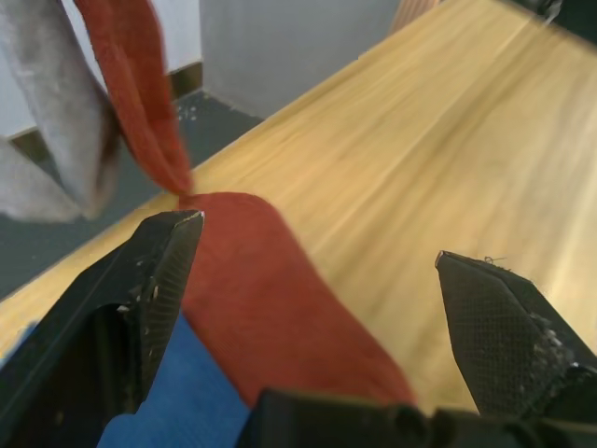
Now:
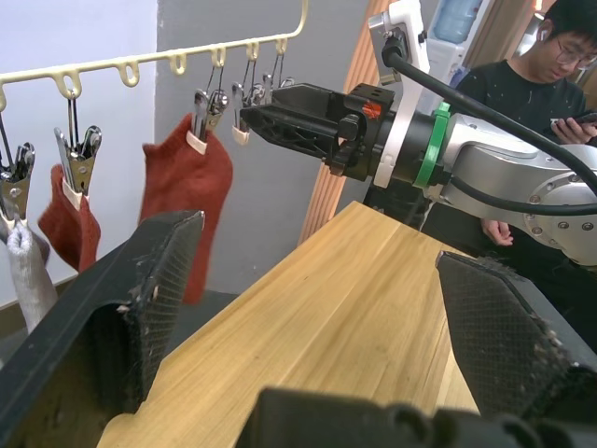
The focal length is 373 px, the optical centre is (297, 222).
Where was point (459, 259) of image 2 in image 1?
on the gripper
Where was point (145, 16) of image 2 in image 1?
out of view
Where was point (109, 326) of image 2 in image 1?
on the gripper
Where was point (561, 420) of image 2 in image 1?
on the gripper
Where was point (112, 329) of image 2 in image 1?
on the gripper
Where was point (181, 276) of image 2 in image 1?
on the gripper
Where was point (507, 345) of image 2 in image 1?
on the gripper
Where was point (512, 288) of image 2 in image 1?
on the gripper
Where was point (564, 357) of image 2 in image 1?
on the gripper
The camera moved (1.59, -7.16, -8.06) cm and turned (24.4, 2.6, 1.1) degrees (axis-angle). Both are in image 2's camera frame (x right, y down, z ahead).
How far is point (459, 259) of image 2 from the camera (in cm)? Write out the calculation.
Same point in image 1: it moves with the camera, so can't triangulate
Depth ≈ 9.6 cm
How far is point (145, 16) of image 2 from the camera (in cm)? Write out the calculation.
Same point in image 1: out of view, so can't triangulate
Depth ≈ 88.6 cm
